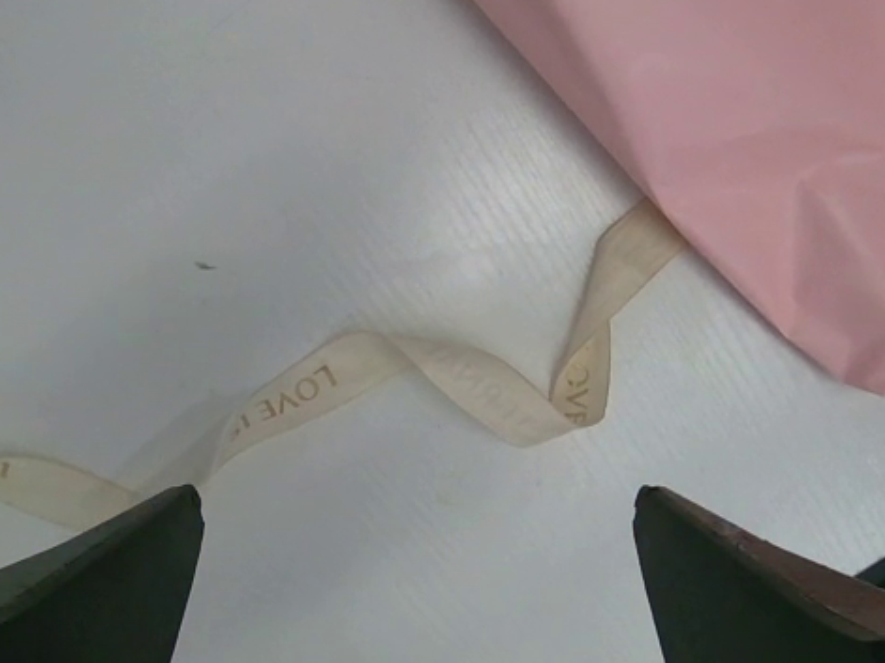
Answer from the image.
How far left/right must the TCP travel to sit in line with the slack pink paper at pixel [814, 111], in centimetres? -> right: 14.8
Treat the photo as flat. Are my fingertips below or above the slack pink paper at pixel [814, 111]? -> below
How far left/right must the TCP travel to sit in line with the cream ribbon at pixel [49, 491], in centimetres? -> left: 15.2
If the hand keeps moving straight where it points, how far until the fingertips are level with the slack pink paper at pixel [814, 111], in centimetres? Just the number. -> 18.1
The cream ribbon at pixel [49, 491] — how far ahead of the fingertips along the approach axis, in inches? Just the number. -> 3.4
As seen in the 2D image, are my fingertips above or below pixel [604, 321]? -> below
